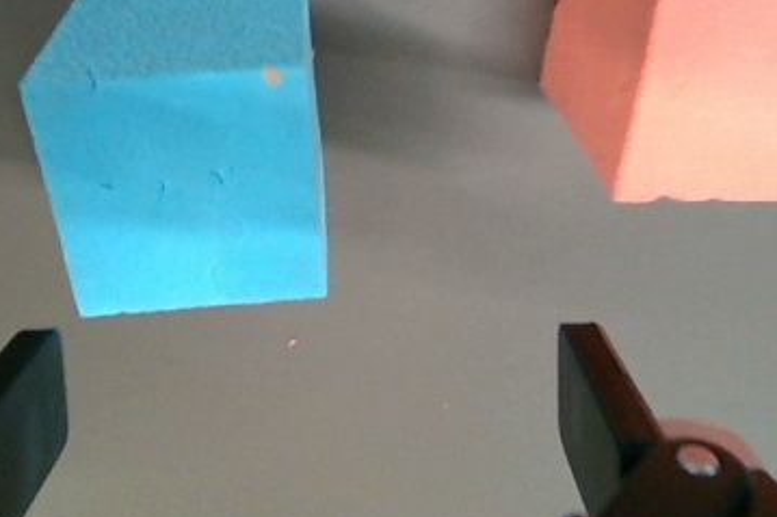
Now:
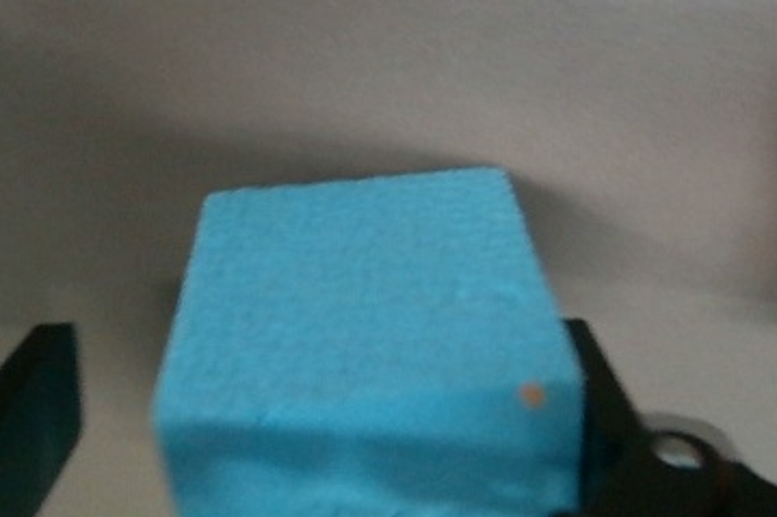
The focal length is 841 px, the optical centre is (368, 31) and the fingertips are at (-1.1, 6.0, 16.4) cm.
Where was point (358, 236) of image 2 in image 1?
[185, 4]
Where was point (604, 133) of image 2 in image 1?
out of view
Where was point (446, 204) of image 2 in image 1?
out of view
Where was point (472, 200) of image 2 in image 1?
out of view
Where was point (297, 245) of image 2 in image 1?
[141, 8]
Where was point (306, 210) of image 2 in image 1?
out of view
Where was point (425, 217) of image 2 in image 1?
out of view
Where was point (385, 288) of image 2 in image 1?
[195, 28]
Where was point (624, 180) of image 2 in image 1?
out of view
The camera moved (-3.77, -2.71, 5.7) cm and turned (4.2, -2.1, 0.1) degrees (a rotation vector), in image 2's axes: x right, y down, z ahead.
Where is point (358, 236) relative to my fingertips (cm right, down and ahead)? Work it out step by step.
Same point in image 1: (185, 4)
Lens distortion: small
With the camera's turn undone = (185, 4) rotated by (-4.2, 2.1, -0.1) degrees = (217, 66)
Disparity in y = 66 − 236 = -170 px
Pixels from centre = 66 − 31 = 35 px
Depth = (focal length × move down − pixels from centre × move ahead) ÷ disparity = (841 × (-2.71) − 35 × 5.7) ÷ (-170) = (-2279.11 − 199.5) ÷ (-170) = -2478.61 ÷ (-170) = 14.6 cm
Right of the camera = (x − centre x) × depth ÷ focal length = (358 − 368) × 14.6 ÷ 841 = -0.2 cm
Down from the camera = (y − centre y) × depth ÷ focal length = (236 − 31) × 14.6 ÷ 841 = 3.6 cm
From the fingertips = (right, down, depth) − fingertips = (-0.2, 3.6, 14.6) − (-1.1, 6.0, 16.4) = (0.9, -2.4, -1.8) cm
Between the fingers? no
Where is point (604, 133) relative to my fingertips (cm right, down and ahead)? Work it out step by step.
Same point in image 1: out of view, so can't triangulate
Depth by eye ≈ 16.2 cm
Right of the camera = (x − centre x) × depth ÷ focal length = (604 − 368) × 16.2 ÷ 841 = 4.5 cm
Down from the camera = (y − centre y) × depth ÷ focal length = (133 − 31) × 16.2 ÷ 841 = 2.0 cm
From the fingertips = (right, down, depth) − fingertips = (4.5, 2.0, 16.2) − (-1.1, 6.0, 16.4) = (5.6, -4.0, -0.2) cm
Between the fingers? no
